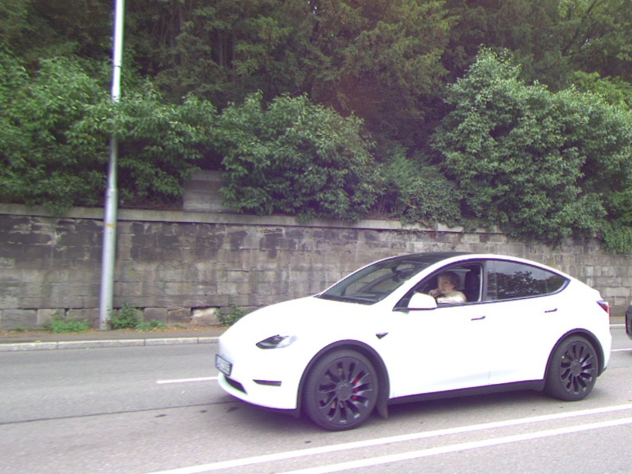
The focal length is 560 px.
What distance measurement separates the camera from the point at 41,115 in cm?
1014

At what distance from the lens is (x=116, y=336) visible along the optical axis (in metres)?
9.69

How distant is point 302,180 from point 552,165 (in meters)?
7.19

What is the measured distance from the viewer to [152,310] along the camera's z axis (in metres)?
11.3

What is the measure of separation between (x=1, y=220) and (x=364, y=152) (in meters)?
7.66

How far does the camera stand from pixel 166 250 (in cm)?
1159

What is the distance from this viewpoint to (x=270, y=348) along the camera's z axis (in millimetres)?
4811

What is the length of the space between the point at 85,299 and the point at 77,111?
3355 mm

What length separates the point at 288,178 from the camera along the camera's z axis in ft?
41.2

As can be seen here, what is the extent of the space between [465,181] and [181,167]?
687 cm

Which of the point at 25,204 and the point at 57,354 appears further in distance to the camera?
the point at 25,204

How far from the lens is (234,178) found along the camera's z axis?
39.6 ft

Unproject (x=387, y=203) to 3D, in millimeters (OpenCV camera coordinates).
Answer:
(1805, -788, 13835)

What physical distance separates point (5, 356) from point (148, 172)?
4227mm

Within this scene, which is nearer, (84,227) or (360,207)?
(84,227)

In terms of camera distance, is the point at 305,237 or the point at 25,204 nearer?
the point at 25,204

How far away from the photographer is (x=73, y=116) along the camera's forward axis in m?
10.3

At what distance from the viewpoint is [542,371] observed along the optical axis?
5.90 meters

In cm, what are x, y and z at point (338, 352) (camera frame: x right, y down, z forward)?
(20, 98, 486)

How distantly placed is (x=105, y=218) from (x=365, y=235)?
571 cm

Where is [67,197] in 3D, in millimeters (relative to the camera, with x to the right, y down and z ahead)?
(-4640, -701, 10849)

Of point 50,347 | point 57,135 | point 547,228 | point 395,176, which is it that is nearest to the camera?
point 50,347

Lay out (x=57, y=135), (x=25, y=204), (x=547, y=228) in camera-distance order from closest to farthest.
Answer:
(x=25, y=204) → (x=57, y=135) → (x=547, y=228)
